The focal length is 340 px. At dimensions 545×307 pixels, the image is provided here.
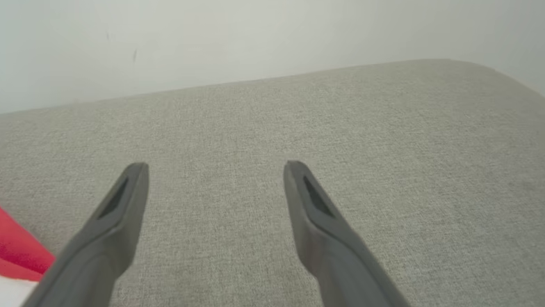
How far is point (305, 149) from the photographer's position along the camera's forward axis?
0.269 metres

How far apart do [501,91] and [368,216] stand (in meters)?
0.237

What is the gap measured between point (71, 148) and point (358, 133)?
244 mm

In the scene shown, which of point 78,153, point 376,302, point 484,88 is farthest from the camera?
point 484,88

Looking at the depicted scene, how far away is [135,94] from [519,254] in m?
0.506

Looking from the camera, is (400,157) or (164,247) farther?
(400,157)

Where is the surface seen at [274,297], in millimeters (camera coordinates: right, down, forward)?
(1, 72, 176)

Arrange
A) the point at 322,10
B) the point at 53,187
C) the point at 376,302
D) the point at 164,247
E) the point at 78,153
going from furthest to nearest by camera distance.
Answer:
the point at 322,10
the point at 78,153
the point at 53,187
the point at 164,247
the point at 376,302

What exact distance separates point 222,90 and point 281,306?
25.6 cm

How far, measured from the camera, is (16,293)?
5.08 inches

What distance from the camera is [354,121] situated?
0.991ft

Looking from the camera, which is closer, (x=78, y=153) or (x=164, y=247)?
(x=164, y=247)

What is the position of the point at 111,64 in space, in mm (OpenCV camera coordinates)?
(-248, -138, 495)

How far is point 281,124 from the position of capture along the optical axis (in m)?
0.300

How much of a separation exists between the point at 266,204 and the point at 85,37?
41.8 centimetres

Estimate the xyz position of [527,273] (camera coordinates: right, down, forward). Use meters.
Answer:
(0.129, 0.061, 0.190)

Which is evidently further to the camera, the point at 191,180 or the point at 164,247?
the point at 191,180

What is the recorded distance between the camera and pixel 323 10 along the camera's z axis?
0.503 meters

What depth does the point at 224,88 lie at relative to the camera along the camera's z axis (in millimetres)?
383

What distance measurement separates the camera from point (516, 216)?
0.724 ft

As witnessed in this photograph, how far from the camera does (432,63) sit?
0.426 meters

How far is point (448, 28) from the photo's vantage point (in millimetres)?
552

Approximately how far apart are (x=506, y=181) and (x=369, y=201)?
0.096 metres
